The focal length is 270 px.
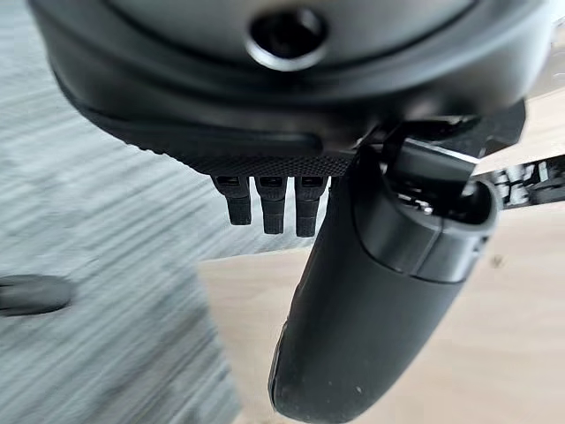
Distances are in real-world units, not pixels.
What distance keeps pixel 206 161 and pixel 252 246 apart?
0.780m

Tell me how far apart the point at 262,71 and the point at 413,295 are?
5.4cm

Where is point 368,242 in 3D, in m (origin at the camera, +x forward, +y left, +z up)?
(0.058, -0.016, -0.004)

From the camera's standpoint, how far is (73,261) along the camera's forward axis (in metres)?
0.545

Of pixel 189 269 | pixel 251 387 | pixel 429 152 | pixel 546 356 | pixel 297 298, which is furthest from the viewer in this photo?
pixel 189 269

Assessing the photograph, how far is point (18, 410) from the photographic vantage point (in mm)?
455

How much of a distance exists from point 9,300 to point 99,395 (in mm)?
248

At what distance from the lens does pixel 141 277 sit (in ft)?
2.048

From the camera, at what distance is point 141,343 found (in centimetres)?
60.3

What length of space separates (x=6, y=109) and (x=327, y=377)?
30.05 inches

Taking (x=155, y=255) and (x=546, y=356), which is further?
(x=155, y=255)

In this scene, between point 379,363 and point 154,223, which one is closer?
point 379,363

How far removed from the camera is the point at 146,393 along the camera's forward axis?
593mm

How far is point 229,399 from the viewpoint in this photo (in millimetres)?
707

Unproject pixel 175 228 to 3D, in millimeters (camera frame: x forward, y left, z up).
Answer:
(695, 311, -16)

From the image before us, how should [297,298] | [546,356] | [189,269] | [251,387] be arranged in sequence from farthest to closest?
[189,269] > [251,387] > [546,356] > [297,298]

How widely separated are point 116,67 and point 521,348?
0.331m

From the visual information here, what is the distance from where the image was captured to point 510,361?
0.246 m

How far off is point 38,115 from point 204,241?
435 mm

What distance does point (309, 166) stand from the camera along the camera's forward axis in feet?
0.277

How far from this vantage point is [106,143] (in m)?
0.621

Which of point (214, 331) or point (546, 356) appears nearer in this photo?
point (546, 356)

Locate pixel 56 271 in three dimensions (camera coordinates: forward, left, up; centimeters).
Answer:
(52.4, 46.7, -9.7)
